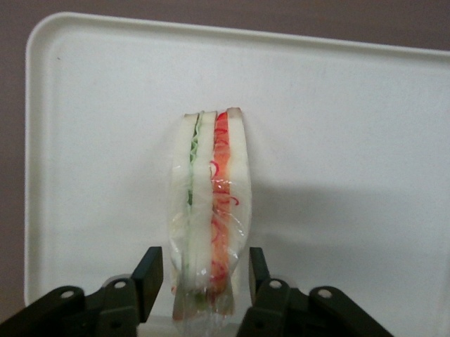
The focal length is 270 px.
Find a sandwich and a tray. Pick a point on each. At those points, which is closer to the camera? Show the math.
Sandwich: pixel (211, 204), depth ≈ 15.2 cm
Tray: pixel (352, 140), depth ≈ 22.5 cm
Depths: 15.2 < 22.5
Closer to the camera: sandwich
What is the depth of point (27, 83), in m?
0.215
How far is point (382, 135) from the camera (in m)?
0.224
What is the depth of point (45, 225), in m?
0.233
